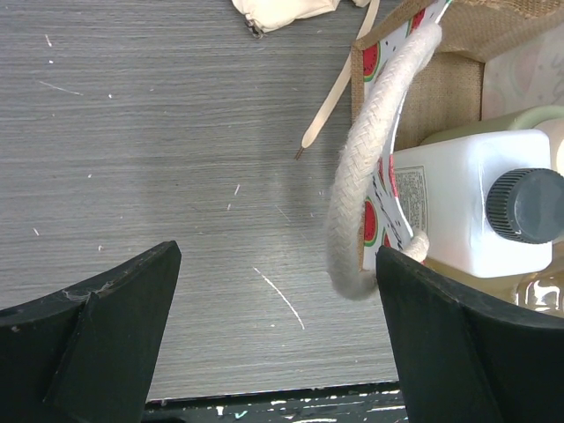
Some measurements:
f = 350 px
What distance is point (95, 348) from the camera at? Tell me briefly. The depth is 8.3 cm.
what is distance of point (46, 280) to the camera
Tell me briefly. The depth is 31.0 cm.
Point (405, 242) is how far from the camera? Tell me briefly. The camera is 18.6 cm from point (405, 242).
Give me the direct distance from point (46, 280) to point (474, 41). Tell me briefly. About 40.2 cm apart.
What is the distance between the camera and point (234, 29)? Tell me briefly. 30.6 cm from the camera.
closer to camera: point (101, 298) or point (474, 41)? Tell me briefly. Point (101, 298), I think.
How far from the camera would you say point (158, 213) is? Tell me briefly. Somewhere near 31.4 cm.
What is the true 3D distance from point (234, 29) to point (101, 298)? Tell me briefly. About 28.8 cm apart.
